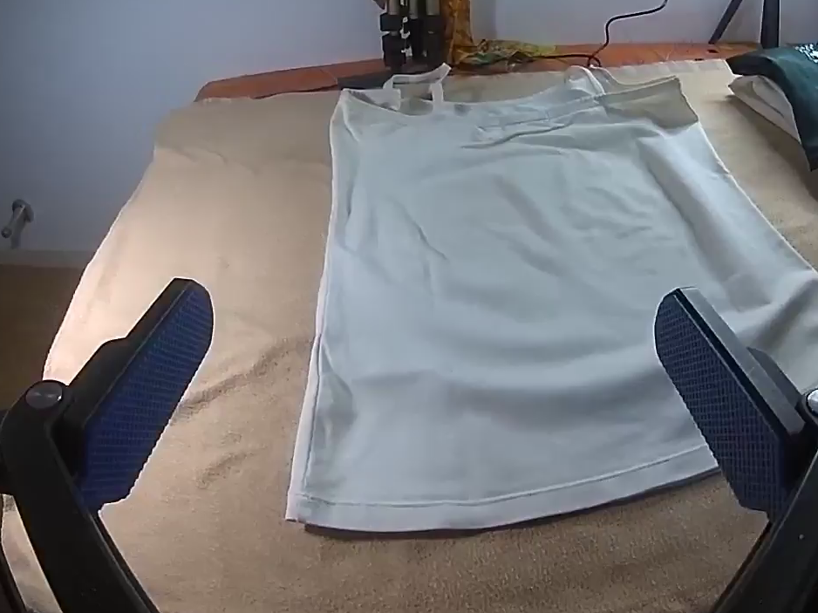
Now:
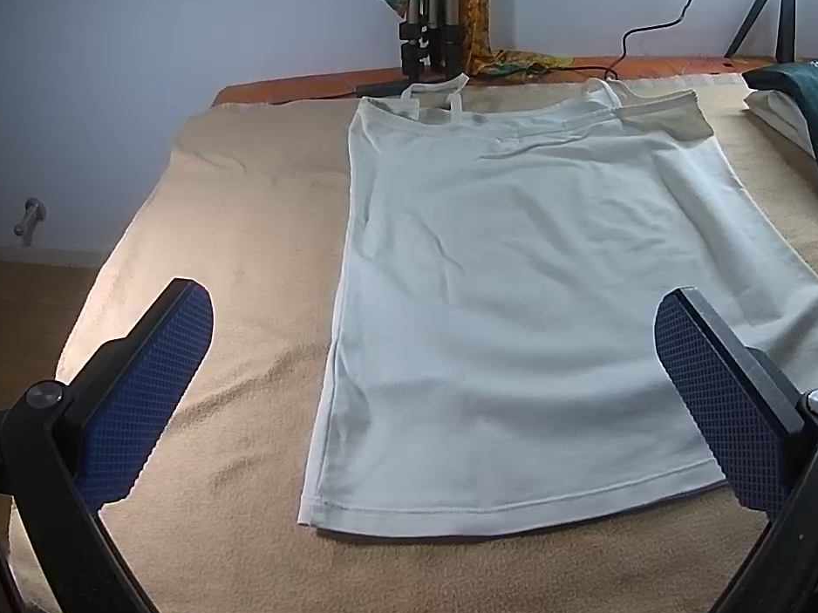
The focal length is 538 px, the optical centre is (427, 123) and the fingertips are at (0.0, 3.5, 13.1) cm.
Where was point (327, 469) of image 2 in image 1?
[313, 464]
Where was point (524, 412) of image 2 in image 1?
[512, 402]
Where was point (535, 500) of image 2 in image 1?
[524, 492]
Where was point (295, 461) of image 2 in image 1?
[281, 456]
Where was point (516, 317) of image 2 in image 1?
[502, 307]
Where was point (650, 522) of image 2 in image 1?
[640, 512]
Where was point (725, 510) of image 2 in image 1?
[716, 497]
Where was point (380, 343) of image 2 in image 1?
[365, 335]
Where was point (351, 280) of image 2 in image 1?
[334, 272]
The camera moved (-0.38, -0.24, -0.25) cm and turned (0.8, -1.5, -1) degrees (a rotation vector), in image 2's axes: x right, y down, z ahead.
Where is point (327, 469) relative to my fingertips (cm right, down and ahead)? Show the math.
Match in image 1: (313, 464)
Lens distortion: too large to triangulate
Depth ≈ 23.1 cm
Right of the camera ≈ -5.2 cm
Down from the camera ≈ 17.8 cm
From the fingertips = (right, down, depth) − fingertips = (-5.2, 17.8, 23.1) − (0.0, 3.5, 13.1) = (-5.2, 14.3, 10.0) cm
Would the fingertips close on that exact spot? no
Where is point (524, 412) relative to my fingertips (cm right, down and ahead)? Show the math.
Match in image 1: (512, 402)
Lens distortion: too large to triangulate
Depth ≈ 25.9 cm
Right of the camera ≈ 5.3 cm
Down from the camera ≈ 15.8 cm
From the fingertips = (right, down, depth) − fingertips = (5.3, 15.8, 25.9) − (0.0, 3.5, 13.1) = (5.3, 12.3, 12.8) cm
Would the fingertips close on that exact spot? no
